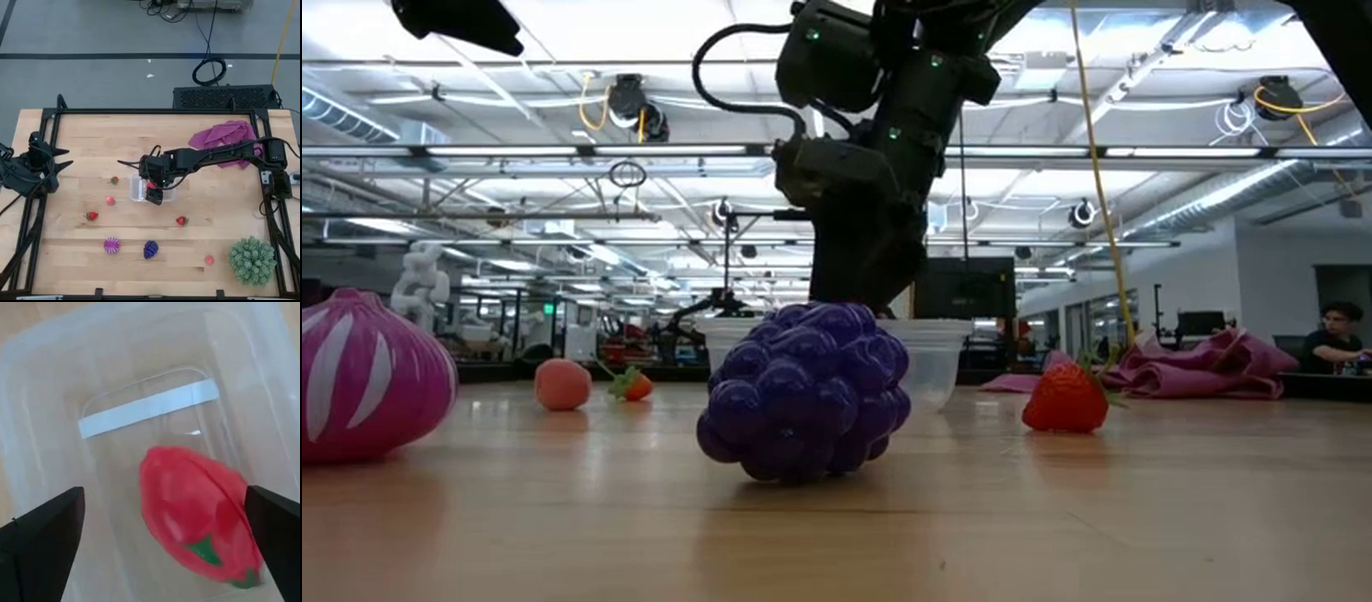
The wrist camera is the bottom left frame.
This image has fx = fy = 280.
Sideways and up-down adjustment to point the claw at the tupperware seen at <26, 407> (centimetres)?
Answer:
7.9 centimetres left; 2.1 centimetres up
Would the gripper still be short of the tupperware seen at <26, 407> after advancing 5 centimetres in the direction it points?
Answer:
Yes
